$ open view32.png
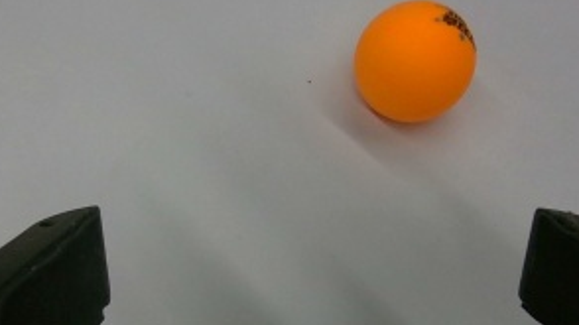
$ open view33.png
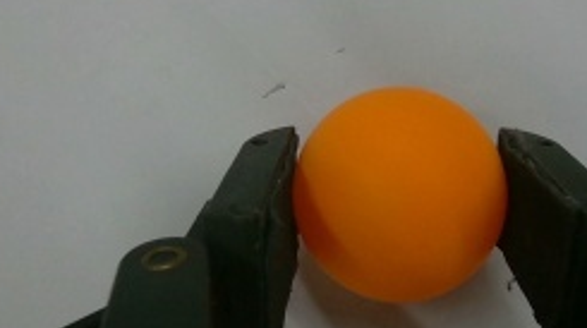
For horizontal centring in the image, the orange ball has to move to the left.
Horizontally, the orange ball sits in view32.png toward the right.
